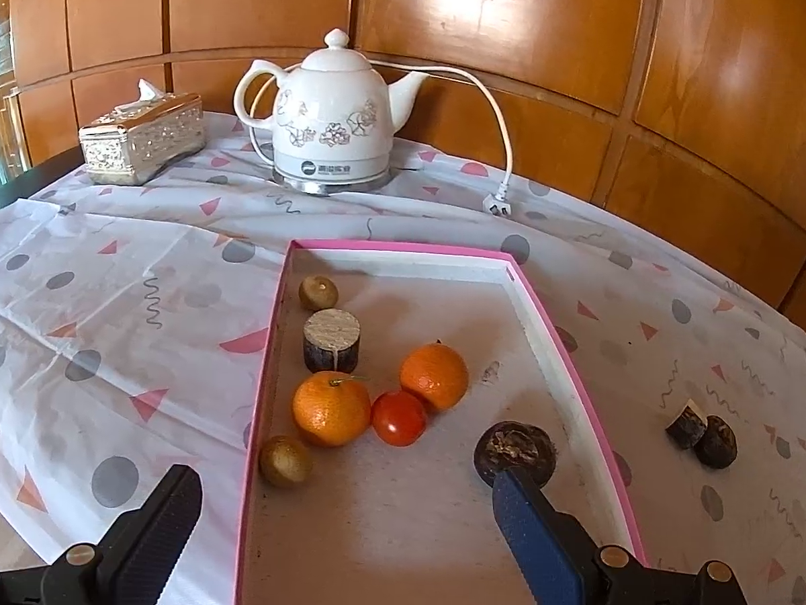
> Quick one: the pink tray or the dark round fruit at pixel (508,445), which is farther out from the camera?
the dark round fruit
> how wide is the red tomato, more than 0.6 in?
yes
> How distant is the pink tray at pixel (377,575) from the tissue box at pixel (127,144)?
21.9 in
